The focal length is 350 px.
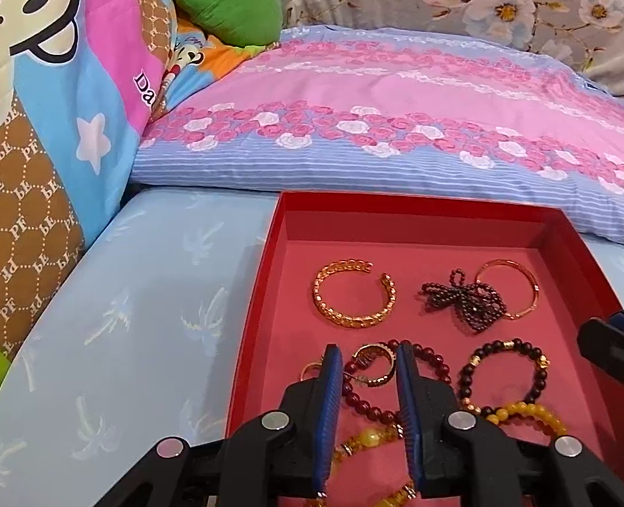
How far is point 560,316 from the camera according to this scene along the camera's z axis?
220 mm

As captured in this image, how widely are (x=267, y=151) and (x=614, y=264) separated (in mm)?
376

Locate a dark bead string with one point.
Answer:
(463, 304)

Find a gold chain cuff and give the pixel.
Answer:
(354, 294)

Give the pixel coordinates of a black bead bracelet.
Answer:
[504,371]

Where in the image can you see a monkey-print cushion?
[13, 63]

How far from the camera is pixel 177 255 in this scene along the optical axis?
29.3cm

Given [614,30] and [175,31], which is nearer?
[175,31]

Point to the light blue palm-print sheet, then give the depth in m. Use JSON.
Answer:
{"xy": [110, 348], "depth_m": 0.223}

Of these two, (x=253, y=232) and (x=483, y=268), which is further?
(x=253, y=232)

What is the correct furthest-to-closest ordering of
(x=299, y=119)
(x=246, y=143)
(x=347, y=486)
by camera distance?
(x=299, y=119) > (x=246, y=143) > (x=347, y=486)

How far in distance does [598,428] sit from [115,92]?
531 millimetres

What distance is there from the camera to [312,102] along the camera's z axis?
446mm

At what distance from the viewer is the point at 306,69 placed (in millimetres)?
576

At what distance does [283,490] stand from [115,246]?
30.8cm

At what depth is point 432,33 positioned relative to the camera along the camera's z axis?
843 mm

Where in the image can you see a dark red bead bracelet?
(427,357)

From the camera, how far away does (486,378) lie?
19.3cm

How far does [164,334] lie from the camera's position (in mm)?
234

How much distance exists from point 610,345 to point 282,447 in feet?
0.425

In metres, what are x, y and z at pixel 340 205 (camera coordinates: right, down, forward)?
(0.022, -0.037, 0.269)

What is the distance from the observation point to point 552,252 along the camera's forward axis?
254mm

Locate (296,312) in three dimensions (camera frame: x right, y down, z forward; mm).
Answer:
(-11, 41, 242)
